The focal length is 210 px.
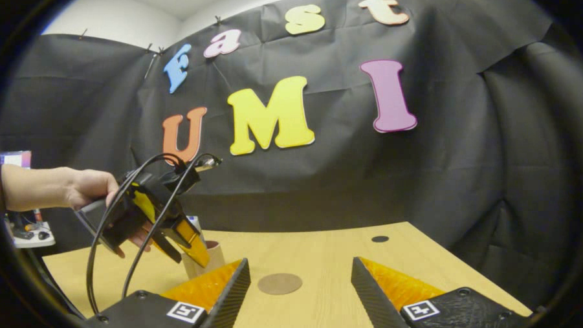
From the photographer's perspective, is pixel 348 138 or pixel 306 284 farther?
pixel 348 138

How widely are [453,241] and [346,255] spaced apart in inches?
17.65

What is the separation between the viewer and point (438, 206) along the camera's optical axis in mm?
539

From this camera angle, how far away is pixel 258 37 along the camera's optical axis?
25.69 inches

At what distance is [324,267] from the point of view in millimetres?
411

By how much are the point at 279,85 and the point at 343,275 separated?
0.63 metres

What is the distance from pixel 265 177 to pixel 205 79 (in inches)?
20.37

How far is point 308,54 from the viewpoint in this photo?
607mm

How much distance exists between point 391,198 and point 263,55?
70.7 cm

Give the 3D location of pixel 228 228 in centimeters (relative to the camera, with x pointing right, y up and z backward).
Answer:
(-23.0, -25.9, -68.7)

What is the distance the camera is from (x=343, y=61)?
595mm

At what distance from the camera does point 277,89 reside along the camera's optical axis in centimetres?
62.2

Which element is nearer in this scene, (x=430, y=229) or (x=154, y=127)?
(x=430, y=229)

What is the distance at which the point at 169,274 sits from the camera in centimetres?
37.3

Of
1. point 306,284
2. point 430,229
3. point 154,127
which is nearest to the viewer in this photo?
point 306,284

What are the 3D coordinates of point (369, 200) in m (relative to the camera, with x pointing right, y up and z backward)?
(0.241, -0.129, -0.598)

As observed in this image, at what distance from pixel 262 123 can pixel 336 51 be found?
14.94 inches

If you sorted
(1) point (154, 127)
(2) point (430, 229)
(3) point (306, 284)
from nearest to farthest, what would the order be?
(3) point (306, 284) < (2) point (430, 229) < (1) point (154, 127)

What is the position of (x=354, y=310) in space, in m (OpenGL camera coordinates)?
(0.100, -0.274, -0.246)

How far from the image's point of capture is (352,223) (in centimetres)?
61.1

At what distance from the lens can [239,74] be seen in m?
0.67

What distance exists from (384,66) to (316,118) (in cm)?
30.8
